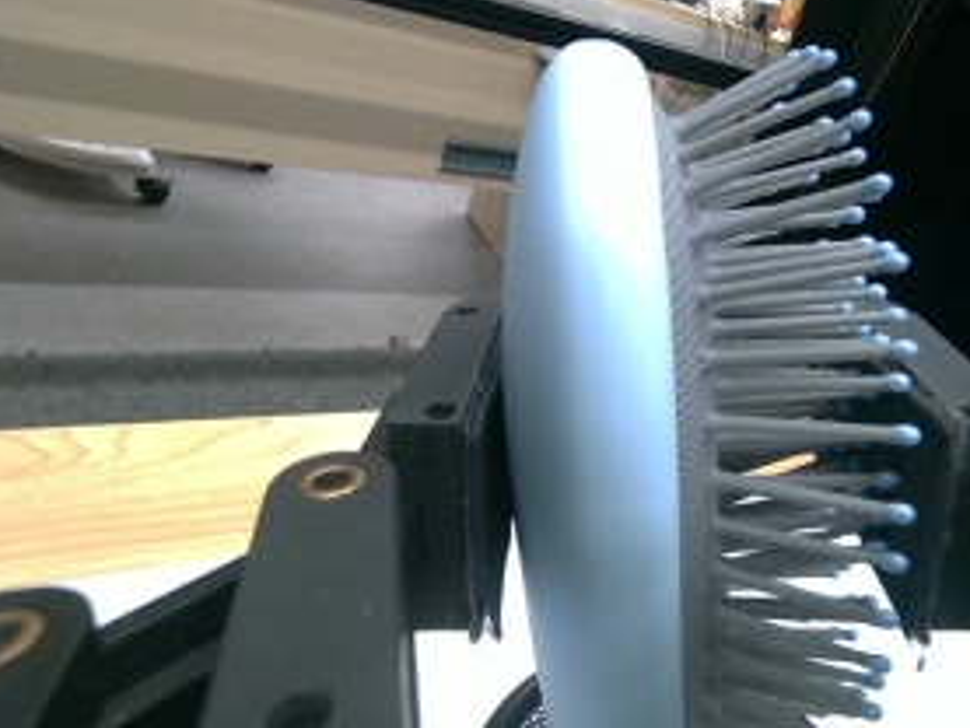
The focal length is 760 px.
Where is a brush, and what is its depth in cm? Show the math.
Position in the image: (702, 351)
Opposite edges: (507, 388), (906, 376)
Size in the image = √((906 - 507)² + (388 - 376)²) = 399 px
Physical size ≈ 4.4 cm
Depth = focal length · physical size / size in the image = 760 · 4.4 / 399 = 8.4 cm
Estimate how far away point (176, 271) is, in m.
1.469
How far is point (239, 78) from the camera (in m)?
1.163
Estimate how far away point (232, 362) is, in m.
1.307
